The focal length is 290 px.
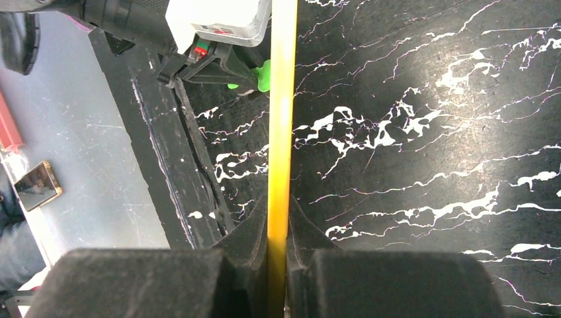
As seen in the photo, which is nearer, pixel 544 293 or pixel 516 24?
pixel 516 24

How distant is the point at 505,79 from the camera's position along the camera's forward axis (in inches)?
10.17

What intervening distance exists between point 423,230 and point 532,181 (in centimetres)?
11.0

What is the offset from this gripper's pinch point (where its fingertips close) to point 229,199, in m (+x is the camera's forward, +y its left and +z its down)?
(0.275, 0.068, 0.037)

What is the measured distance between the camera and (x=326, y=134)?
340 mm

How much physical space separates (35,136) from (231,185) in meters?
0.499

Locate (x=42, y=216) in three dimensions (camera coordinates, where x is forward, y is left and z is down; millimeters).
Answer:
(672, 564, 130)

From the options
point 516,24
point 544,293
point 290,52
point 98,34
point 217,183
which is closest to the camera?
point 290,52

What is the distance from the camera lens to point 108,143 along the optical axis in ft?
1.670

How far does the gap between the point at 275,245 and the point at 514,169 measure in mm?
291

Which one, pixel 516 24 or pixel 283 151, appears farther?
pixel 516 24

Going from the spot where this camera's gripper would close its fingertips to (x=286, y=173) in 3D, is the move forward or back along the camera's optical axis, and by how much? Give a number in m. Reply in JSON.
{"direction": "back", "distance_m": 0.067}

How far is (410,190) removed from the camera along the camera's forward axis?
315 mm

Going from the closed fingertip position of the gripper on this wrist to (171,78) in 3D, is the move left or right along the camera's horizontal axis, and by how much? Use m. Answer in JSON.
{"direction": "left", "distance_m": 0.089}

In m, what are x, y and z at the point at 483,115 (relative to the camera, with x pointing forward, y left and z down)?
(0.272, -0.194, -0.044)

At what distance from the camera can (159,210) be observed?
0.493 meters

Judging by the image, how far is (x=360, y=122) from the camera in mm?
321

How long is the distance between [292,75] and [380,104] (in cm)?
25.7

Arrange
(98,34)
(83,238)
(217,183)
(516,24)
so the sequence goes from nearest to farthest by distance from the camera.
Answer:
(516,24)
(217,183)
(98,34)
(83,238)

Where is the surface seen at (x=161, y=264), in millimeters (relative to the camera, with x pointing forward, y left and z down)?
(33, 14, 12)

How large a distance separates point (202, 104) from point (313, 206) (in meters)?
0.209

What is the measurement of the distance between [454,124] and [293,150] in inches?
6.97

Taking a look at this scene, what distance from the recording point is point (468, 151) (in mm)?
284

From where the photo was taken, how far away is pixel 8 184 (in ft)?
2.745

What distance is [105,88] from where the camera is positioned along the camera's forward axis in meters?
0.479

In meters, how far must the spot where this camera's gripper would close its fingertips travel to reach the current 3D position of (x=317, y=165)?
0.212
